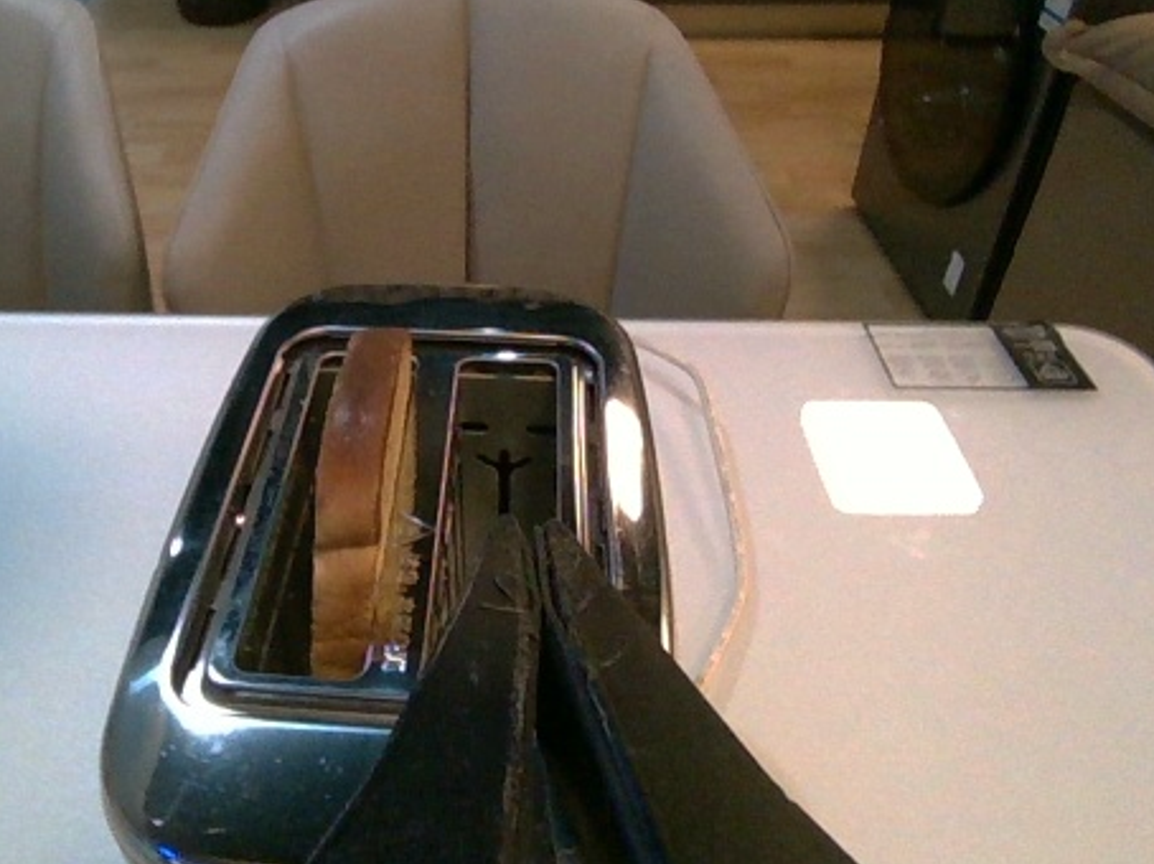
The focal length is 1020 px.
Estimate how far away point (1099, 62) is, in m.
1.42
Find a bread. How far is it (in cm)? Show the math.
Position in the image: (369, 435)
Edge pixels: (358, 673), (369, 327)
Apparent size = √((369 − 358)² + (673 − 327)²) = 346 px
Actual size ≈ 10.9 cm
Distance from the camera = focal length × actual size ÷ apparent size = 1020 × 10.9 ÷ 346 = 32.1 cm
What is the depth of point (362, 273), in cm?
88.0
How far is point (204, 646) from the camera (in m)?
0.28
